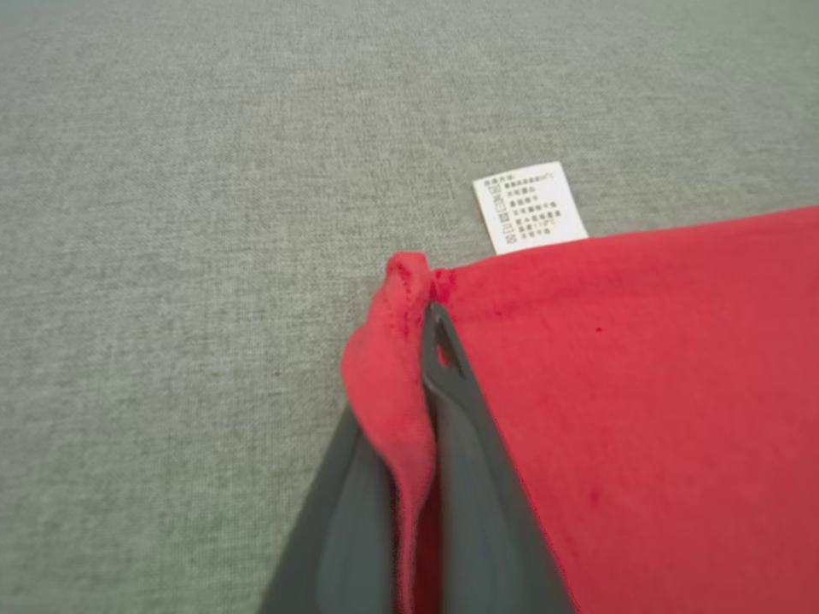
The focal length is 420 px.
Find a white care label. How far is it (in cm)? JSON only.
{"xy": [530, 207], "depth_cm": 11.7}
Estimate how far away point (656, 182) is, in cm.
12.4
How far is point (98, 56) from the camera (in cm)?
14.9
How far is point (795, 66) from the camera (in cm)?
16.3
